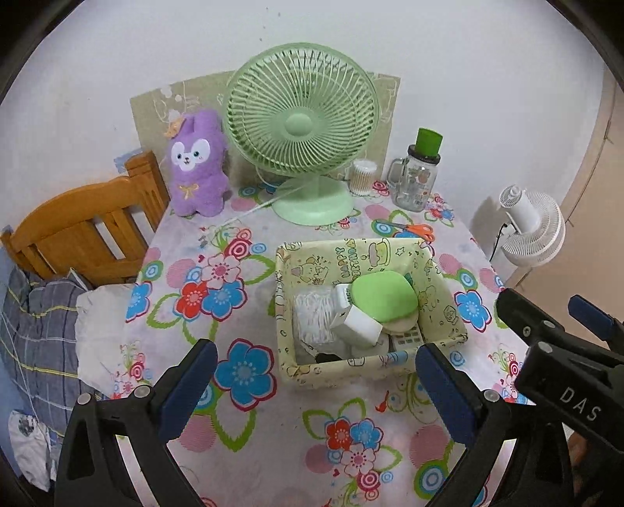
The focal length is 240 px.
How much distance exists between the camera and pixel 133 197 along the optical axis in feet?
1.46

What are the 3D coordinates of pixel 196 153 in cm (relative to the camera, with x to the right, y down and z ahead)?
(-22.8, -23.0, 38.0)

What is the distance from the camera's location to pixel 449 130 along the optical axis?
0.48 m

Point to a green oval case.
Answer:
[379, 296]

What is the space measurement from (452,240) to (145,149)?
0.72 metres

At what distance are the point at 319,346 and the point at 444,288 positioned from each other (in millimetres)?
167

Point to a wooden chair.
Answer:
(77, 230)

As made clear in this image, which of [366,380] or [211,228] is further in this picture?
[211,228]

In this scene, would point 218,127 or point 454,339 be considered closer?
point 454,339

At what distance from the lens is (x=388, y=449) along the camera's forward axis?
0.715 feet

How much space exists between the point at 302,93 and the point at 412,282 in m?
0.29

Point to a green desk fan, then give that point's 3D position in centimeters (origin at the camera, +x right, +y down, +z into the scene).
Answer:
(301, 128), at (-1.8, -18.3, 26.6)

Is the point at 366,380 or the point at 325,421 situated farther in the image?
the point at 366,380

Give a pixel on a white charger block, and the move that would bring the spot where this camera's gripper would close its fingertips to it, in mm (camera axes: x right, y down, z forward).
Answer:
(356, 326), offset (44, 22, 118)

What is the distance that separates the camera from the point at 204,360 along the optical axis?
0.10 metres

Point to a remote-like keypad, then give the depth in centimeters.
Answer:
(405, 338), 28.3 centimeters

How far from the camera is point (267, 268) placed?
38.4 cm

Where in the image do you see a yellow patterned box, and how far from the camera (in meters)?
[449, 300], 0.243 meters

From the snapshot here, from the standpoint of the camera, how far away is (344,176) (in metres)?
0.56

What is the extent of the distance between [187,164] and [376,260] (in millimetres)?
389

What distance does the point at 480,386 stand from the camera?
260 mm

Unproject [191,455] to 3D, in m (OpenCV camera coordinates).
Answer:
(-0.150, 0.222, 0.198)

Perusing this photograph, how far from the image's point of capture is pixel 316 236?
434 mm
